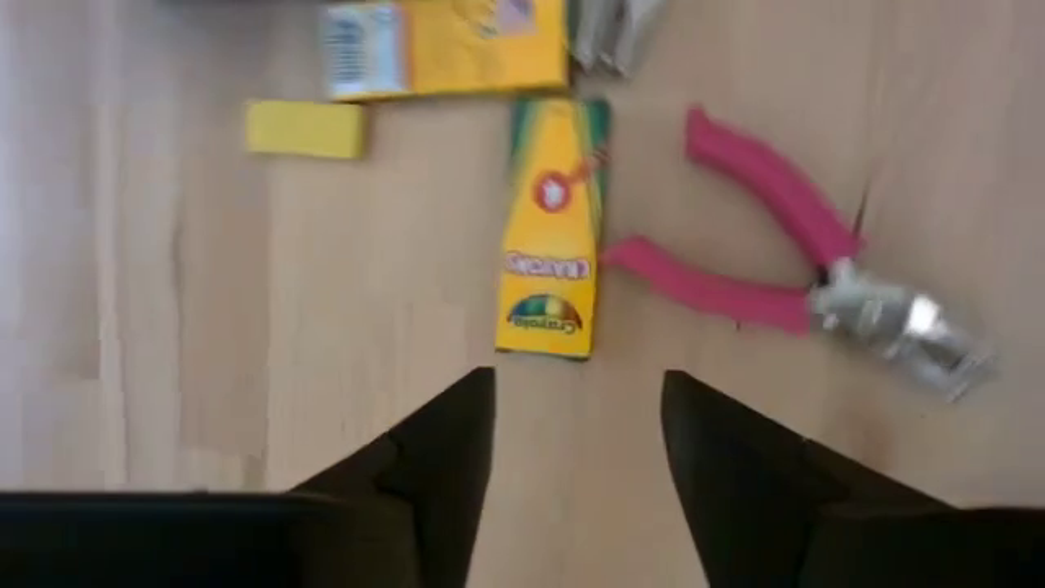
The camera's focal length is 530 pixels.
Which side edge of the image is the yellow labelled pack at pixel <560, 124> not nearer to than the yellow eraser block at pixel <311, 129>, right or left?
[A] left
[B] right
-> [A] left
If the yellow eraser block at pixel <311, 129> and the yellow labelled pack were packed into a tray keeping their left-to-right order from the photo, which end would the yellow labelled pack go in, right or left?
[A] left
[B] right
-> [B] right
